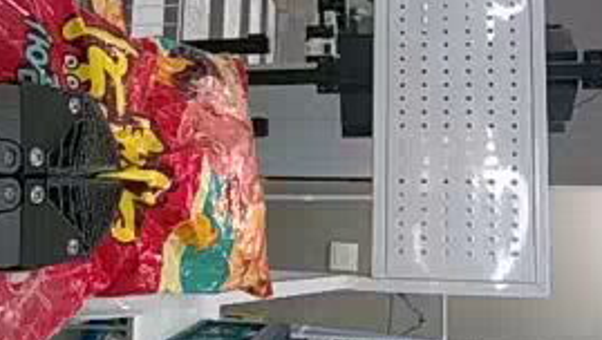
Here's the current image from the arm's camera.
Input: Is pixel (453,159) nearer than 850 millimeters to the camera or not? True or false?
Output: true
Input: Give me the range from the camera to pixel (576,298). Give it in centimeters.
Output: Approximately 204.0 centimeters.
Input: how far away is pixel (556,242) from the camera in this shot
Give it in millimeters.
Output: Around 2075 millimeters.
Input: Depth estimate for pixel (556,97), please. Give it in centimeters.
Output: Roughly 148.7 centimeters.
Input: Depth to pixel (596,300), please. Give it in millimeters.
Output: Roughly 2029 millimeters.
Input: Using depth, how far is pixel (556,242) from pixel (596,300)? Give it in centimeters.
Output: Straight line: 27.8 centimeters.
